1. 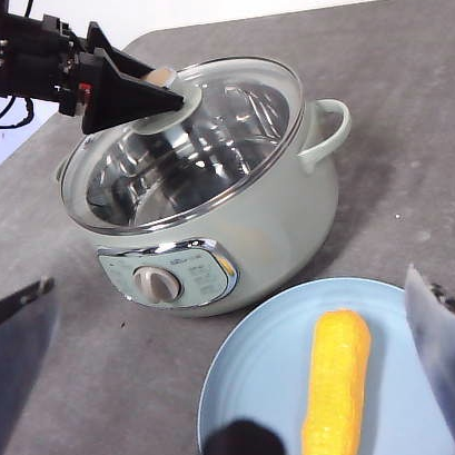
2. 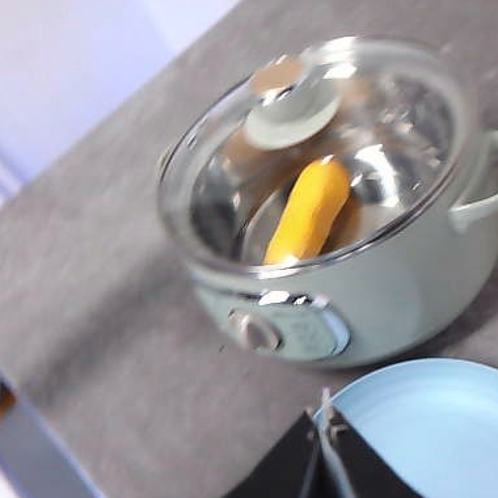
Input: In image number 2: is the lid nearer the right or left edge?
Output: right
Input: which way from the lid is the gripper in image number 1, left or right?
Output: right
